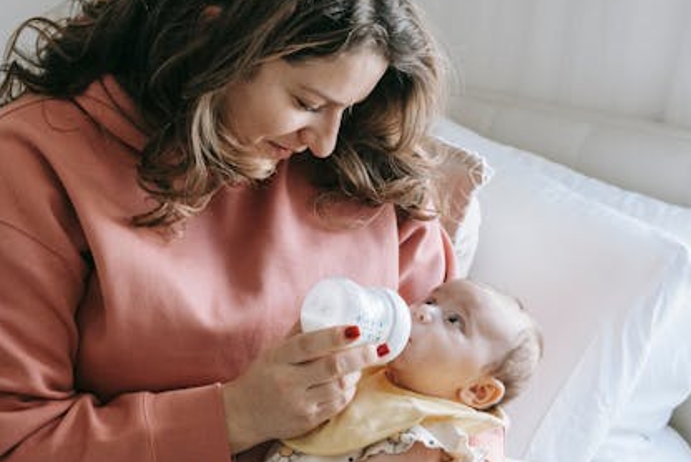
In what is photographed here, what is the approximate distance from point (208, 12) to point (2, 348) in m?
0.40

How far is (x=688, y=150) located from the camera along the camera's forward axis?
1.72m

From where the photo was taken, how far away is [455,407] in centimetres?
114

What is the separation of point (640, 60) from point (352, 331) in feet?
3.63

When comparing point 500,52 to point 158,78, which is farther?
point 500,52

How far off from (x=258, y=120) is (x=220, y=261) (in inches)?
7.0

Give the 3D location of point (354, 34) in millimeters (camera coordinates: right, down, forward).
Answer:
(10, -200, 1085)

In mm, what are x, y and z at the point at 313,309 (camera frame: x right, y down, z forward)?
(-32, 79, 1054)

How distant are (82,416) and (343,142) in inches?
18.0

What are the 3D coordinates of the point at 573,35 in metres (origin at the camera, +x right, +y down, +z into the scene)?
(0.44, -0.37, 2.02)

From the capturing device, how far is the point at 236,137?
1.15 metres

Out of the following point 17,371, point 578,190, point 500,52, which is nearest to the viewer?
point 17,371

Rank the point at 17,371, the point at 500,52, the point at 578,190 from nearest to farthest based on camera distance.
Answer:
1. the point at 17,371
2. the point at 578,190
3. the point at 500,52

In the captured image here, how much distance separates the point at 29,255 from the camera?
3.47 ft

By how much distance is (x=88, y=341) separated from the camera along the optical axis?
1.13 m

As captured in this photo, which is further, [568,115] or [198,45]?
[568,115]

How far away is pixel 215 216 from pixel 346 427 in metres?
0.29

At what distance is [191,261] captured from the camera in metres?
1.16

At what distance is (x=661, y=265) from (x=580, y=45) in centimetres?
69

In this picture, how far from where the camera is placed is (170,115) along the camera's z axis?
1132 millimetres

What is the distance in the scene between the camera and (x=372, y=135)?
130cm

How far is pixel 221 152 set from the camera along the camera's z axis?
112 centimetres

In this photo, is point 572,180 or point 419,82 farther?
point 572,180
